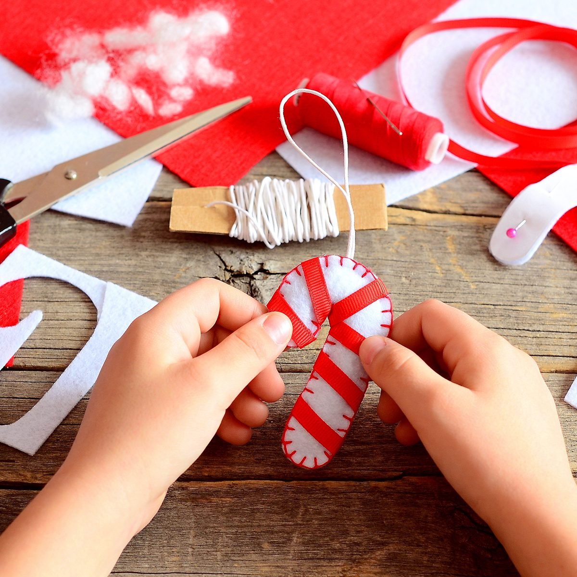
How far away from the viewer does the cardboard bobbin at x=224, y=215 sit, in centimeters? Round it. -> It's 41 centimeters away.
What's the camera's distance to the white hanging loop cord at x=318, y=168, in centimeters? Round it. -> The camera is 38 centimeters from the white hanging loop cord at x=318, y=168.
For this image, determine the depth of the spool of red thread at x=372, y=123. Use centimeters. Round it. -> The camera is 43 centimeters from the spool of red thread at x=372, y=123.
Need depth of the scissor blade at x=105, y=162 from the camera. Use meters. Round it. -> I'd estimate 0.43 meters.
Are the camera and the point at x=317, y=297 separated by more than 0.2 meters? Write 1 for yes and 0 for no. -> 1
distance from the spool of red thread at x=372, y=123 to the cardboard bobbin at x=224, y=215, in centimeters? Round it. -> Approximately 8 centimeters.
